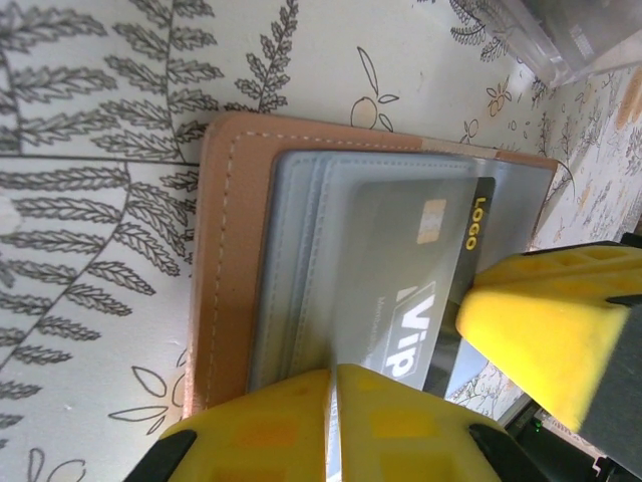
Q: Which is the far one, point <106, 334> or the silvery-grey card located at <411, 251>?
A: The silvery-grey card located at <411, 251>.
Q: Determine the additional camera distance of point <599, 137> over point <154, 431>.
A: 15.4 cm.
Q: Let me know the depth of point <196, 148>.
A: 6.2 cm.
Q: Tell me how far it is between point <576, 449> and the silvery-grey card located at <411, 251>.
A: 38.8 cm.
Q: Measure how far point <72, 367> and point <106, 334> are from each other.
A: 0.7 cm.
Q: Which is closest to the camera between point <590, 63> and point <72, 367>?
A: Point <72, 367>.
Q: Depth of point <576, 449> from the viewer?
A: 36.0 cm.
